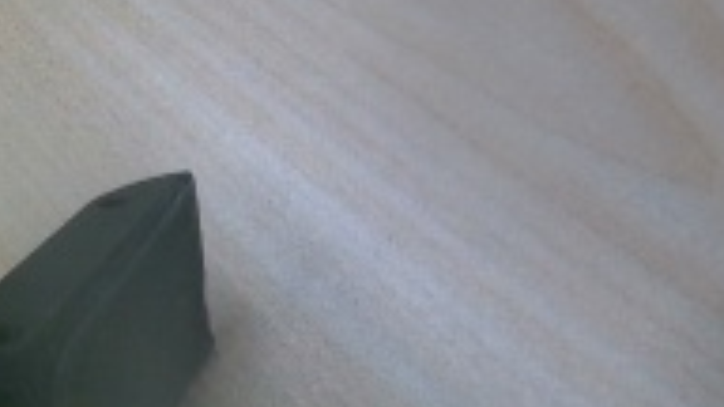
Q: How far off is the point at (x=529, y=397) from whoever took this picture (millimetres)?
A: 100mm.
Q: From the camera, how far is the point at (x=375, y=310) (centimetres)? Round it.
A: 11cm.
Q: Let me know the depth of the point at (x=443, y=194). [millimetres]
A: 113mm.
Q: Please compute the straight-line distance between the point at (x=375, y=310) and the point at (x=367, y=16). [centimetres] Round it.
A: 5cm.
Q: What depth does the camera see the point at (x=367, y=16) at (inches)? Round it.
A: 5in.
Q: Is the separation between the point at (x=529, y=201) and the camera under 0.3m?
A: Yes.
